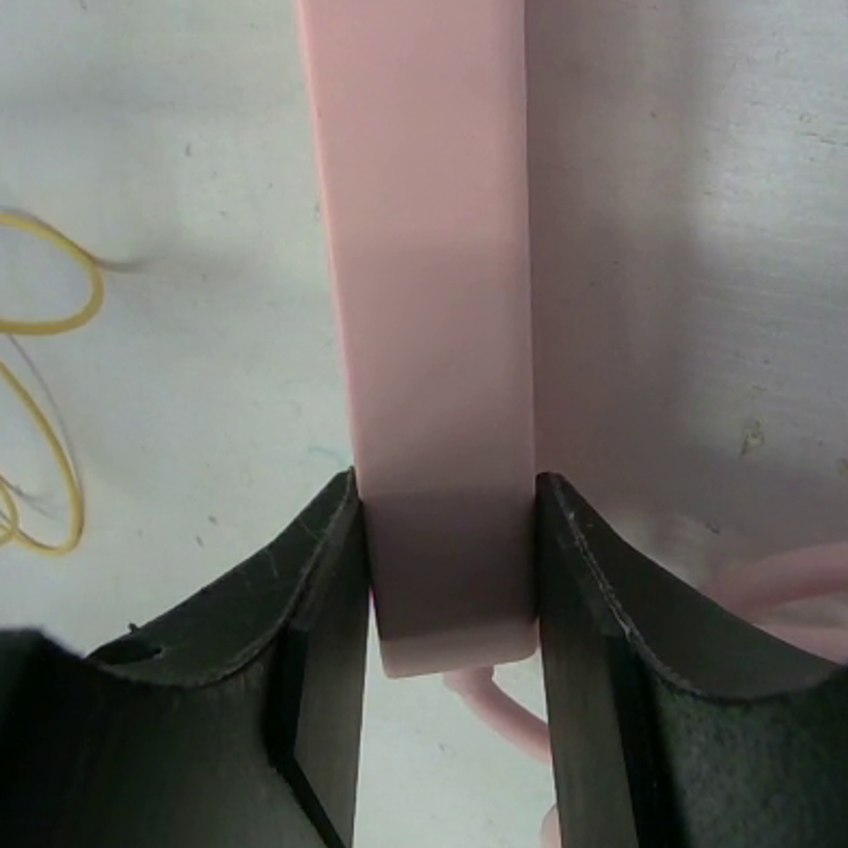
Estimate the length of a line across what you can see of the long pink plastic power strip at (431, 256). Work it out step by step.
True size ≈ 2.5 cm
Opposite edges: (333, 269), (528, 244)
Size in the image = √((528 - 333)² + (269 - 244)²) = 197 px
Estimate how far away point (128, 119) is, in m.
0.192
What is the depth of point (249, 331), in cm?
19.9
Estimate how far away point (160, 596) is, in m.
0.290
